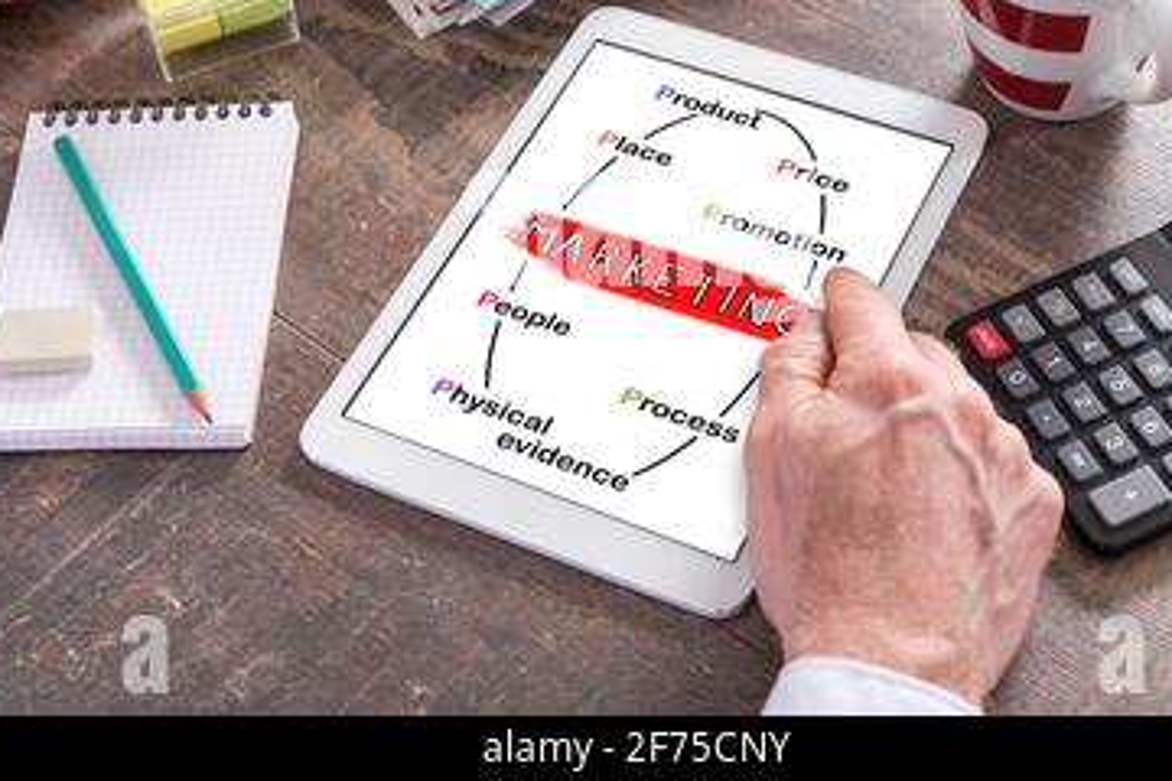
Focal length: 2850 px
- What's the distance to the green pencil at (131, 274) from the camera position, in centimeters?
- 102.2 cm
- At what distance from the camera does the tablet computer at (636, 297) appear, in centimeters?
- 101.3 cm
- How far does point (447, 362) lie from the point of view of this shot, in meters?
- 1.003 m
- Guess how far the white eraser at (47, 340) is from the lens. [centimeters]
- 100.2 cm
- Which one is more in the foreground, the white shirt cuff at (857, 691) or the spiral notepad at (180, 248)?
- the white shirt cuff
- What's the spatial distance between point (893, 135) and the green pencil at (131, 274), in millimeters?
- 281 mm
